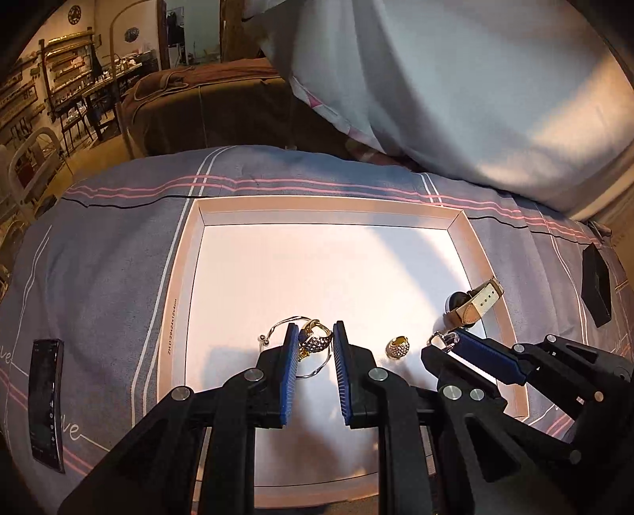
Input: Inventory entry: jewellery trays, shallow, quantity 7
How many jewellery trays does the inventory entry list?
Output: The entry lists 7 jewellery trays.
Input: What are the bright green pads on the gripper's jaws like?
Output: The pads are blue, not green, and ridged.
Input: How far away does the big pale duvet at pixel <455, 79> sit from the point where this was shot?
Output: 225 millimetres.
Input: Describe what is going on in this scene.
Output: Black gripper jaws with blue ridged pads are positioned around some jewellery in a shallow, white-bottomed tray. The tray rests on blue-grey bedding with pink and white lines, and a watch lies at its right side. Behind it are a brown-covered piece of furniture and a room with shelves along the wall.
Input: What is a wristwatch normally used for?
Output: It is worn on the wrist to tell the time.
